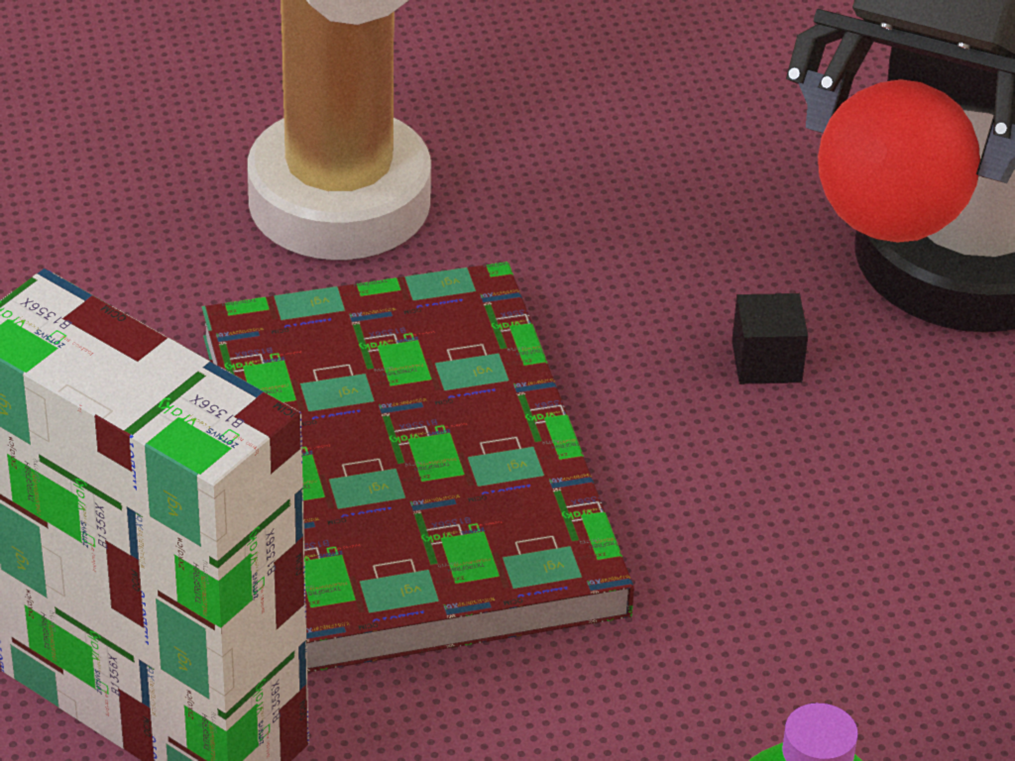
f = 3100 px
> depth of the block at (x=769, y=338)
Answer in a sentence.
Its depth is about 1.64 meters.
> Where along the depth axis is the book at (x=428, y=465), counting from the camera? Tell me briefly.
About 1.58 meters.
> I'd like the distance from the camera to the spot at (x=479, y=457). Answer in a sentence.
The camera is 1.58 meters from the spot at (x=479, y=457).
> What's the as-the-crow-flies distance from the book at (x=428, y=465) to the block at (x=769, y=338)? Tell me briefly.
Best guess: 0.20 meters.
